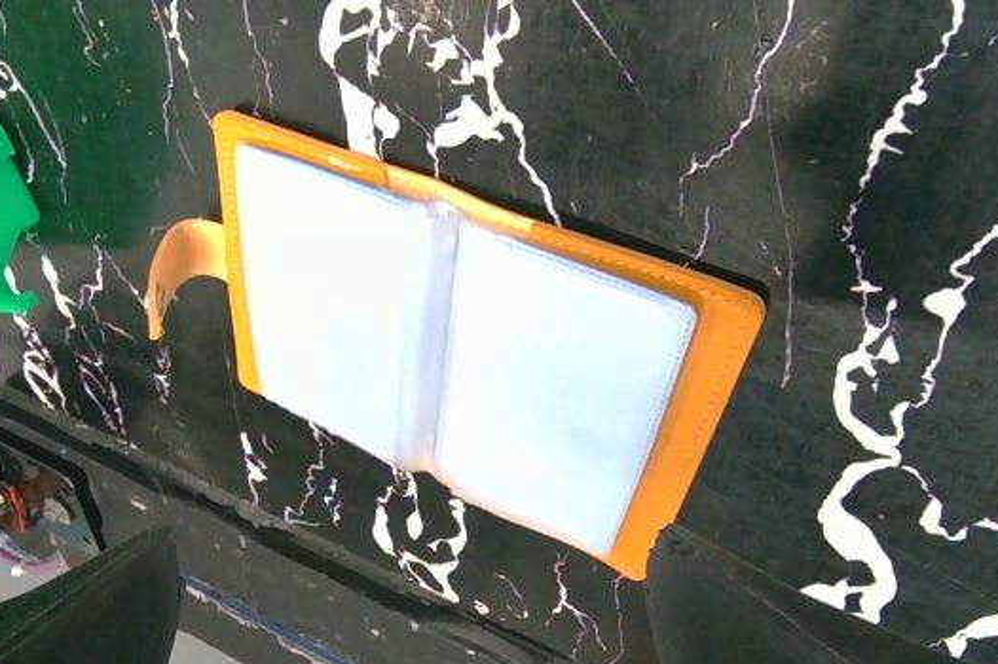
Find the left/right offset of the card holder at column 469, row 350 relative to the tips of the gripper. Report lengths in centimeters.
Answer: For the card holder: 1.7cm to the right.
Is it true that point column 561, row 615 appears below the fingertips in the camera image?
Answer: Yes.
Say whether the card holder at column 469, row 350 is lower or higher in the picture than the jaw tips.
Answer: The card holder at column 469, row 350 is higher in the picture.
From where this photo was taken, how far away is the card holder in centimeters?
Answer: Close to 23.0cm.
